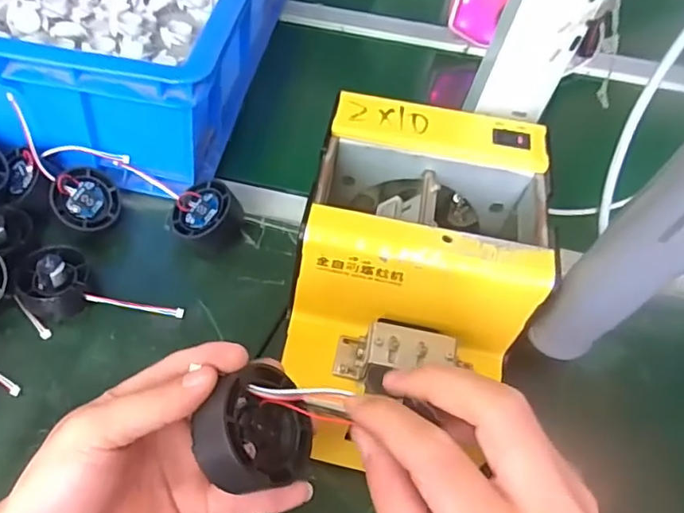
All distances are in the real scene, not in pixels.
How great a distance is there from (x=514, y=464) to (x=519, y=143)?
21.0 centimetres

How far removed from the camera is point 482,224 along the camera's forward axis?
1.237 ft

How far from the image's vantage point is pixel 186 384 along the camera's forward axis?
227 mm

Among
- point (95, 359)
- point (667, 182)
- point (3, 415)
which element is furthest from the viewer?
point (95, 359)

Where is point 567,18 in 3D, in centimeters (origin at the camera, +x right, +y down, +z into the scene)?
(11.9, -12.7, 35.6)

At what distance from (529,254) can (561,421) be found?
0.665ft

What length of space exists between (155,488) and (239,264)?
0.744 ft

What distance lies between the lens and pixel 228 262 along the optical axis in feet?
1.489

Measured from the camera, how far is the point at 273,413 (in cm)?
24.7

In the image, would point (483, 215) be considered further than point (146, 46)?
No

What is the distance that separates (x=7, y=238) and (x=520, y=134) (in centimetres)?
36.5

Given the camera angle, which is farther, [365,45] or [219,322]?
[365,45]

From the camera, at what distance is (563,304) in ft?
0.968

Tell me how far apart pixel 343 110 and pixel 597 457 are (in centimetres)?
29.8

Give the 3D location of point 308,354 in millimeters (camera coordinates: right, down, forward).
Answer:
(-20, 55, 316)

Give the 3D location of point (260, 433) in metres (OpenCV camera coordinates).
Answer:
(-0.036, 0.078, 0.240)

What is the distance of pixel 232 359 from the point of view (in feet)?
0.767

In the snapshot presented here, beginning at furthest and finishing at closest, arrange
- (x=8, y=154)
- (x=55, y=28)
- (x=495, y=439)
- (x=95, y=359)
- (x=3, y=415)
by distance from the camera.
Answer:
(x=55, y=28) → (x=8, y=154) → (x=95, y=359) → (x=3, y=415) → (x=495, y=439)

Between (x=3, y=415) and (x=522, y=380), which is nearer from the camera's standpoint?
(x=3, y=415)

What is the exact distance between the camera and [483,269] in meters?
0.290

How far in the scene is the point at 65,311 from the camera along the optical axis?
1.290ft

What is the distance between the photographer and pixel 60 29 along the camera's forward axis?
60.7 cm

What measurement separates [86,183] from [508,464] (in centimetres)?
37.5
